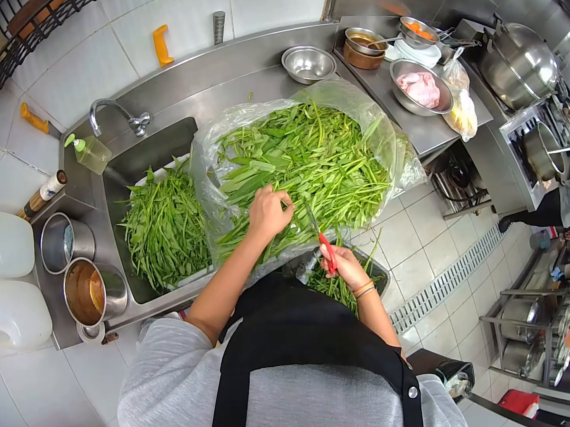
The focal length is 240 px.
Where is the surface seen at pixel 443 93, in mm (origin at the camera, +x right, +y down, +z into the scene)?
(517, -398, 581)

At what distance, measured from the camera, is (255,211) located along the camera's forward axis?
468 mm

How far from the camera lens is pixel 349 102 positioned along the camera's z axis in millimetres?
555

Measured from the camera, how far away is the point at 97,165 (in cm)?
55.7

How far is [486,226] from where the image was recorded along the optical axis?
4.865 ft

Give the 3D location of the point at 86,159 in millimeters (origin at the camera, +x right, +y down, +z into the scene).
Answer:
(-581, -158, 502)

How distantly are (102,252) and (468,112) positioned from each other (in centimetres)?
122.4

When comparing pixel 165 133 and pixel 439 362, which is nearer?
pixel 165 133

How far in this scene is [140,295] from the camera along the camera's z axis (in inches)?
22.55

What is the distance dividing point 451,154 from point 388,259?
0.914 m

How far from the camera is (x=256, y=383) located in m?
0.181

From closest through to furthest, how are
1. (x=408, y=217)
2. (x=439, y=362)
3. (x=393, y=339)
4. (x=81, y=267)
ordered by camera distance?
(x=393, y=339) → (x=81, y=267) → (x=439, y=362) → (x=408, y=217)

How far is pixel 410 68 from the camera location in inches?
22.97

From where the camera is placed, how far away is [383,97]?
689 mm

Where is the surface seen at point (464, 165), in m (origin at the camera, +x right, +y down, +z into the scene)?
(1.324, -0.363, 1.372)

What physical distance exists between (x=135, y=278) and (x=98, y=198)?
27.8cm

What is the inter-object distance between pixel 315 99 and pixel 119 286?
0.719 metres

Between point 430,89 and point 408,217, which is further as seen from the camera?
point 408,217

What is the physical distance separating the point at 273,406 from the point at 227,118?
2.034 feet

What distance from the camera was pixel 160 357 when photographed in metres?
0.208

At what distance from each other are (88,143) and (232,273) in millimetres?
569

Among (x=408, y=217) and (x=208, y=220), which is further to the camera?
(x=408, y=217)

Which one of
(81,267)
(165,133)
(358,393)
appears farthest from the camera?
(165,133)
